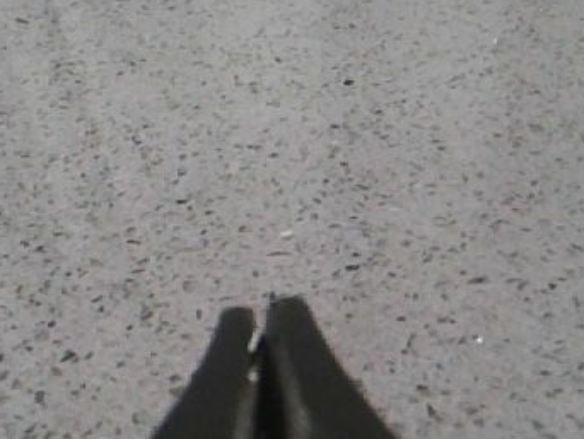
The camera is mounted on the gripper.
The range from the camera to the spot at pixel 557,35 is 0.282 meters.
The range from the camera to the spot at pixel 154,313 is 0.191 meters.
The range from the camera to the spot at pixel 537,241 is 0.206 meters.
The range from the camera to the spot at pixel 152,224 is 0.214 meters.
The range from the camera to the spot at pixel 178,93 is 0.261 meters.
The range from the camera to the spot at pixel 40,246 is 0.209 meters.
